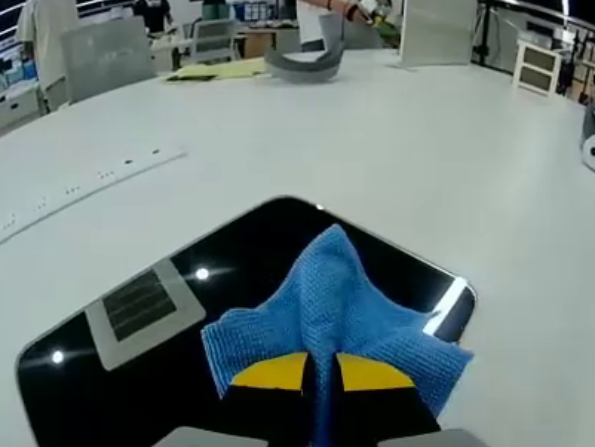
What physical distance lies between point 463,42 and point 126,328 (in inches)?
59.70

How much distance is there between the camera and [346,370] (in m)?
0.092

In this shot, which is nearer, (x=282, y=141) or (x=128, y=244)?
(x=128, y=244)

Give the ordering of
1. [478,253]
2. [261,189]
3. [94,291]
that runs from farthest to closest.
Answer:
[261,189] > [478,253] > [94,291]

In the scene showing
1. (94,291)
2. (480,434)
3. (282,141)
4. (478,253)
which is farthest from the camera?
(282,141)

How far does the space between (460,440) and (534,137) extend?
538mm

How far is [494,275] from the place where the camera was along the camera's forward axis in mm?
171

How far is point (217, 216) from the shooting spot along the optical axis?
8.88 inches

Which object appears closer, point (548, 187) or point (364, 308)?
point (364, 308)

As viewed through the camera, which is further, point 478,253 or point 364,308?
point 478,253

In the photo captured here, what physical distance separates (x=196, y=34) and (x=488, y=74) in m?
2.402

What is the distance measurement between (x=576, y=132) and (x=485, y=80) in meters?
0.468

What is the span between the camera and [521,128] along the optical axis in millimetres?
428

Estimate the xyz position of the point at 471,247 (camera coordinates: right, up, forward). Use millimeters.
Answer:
(120, -17, 194)

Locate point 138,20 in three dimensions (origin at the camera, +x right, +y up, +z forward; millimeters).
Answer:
(-801, 993, 1163)

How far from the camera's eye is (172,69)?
2.309m

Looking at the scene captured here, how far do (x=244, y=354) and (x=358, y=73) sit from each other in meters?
0.739

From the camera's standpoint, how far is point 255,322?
12.3 centimetres

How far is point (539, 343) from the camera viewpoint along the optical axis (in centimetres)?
12.6

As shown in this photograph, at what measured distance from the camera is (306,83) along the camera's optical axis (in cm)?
58.7

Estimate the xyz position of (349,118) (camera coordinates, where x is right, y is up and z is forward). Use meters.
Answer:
(0.070, 0.144, 0.407)

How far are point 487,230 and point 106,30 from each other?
5.296 ft

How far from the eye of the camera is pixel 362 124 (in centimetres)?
38.6
